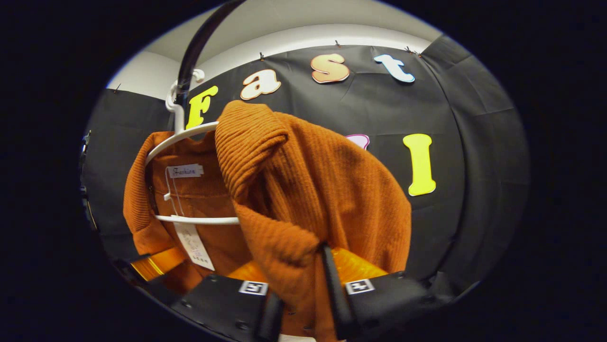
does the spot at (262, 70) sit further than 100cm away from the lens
No
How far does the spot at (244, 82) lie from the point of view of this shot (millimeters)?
About 658mm from the camera.
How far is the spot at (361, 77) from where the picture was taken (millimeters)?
I'd estimate 542mm.
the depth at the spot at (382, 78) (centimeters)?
The spot at (382, 78) sits about 51.8cm away.
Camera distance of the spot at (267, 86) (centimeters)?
Roughly 63.3cm.
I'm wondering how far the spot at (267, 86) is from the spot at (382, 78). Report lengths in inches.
It's about 23.0in.
